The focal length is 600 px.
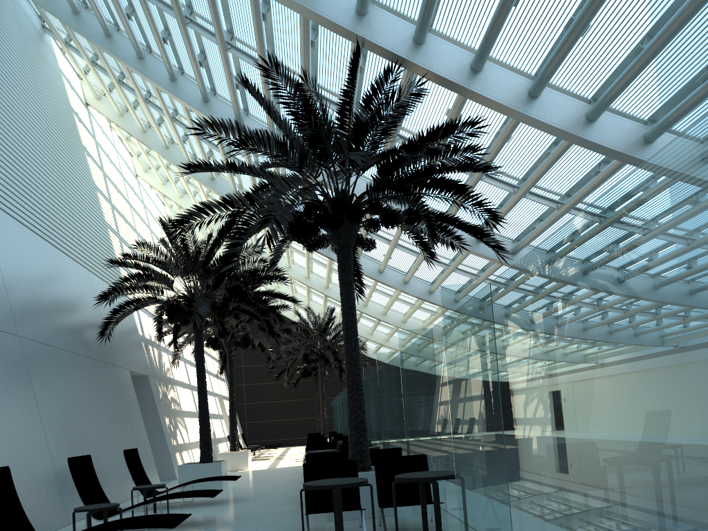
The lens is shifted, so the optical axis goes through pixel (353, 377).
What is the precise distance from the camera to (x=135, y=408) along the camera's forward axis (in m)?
16.0

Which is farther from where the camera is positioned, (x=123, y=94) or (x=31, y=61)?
(x=123, y=94)

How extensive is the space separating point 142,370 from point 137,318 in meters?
2.27

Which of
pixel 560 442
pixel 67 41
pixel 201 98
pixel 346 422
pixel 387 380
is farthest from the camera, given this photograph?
pixel 346 422

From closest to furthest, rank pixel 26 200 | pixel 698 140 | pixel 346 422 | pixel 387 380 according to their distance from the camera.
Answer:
pixel 698 140, pixel 387 380, pixel 26 200, pixel 346 422

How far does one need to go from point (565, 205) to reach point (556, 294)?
28.3 feet

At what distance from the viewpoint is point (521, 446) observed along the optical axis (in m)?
5.36

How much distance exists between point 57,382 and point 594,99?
1041cm

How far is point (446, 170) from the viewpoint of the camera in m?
8.17

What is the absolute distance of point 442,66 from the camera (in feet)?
29.8

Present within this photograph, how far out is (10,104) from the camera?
13.1 meters

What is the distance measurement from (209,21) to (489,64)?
20.5 ft

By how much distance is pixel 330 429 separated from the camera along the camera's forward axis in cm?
3935

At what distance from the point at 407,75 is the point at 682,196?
321 inches

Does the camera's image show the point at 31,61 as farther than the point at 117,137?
No

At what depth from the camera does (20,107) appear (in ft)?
45.1

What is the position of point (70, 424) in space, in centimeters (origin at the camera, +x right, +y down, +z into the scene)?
(-530, 88, 1126)

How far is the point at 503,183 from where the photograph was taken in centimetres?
1234

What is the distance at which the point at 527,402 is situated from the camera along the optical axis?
5.16m

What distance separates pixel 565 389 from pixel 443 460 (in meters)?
4.35

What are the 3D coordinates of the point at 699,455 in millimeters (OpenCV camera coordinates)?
(1671, 379, 2917)

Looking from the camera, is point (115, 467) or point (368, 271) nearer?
point (115, 467)

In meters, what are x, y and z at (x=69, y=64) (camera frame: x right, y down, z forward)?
(-9.50, -10.45, 20.12)
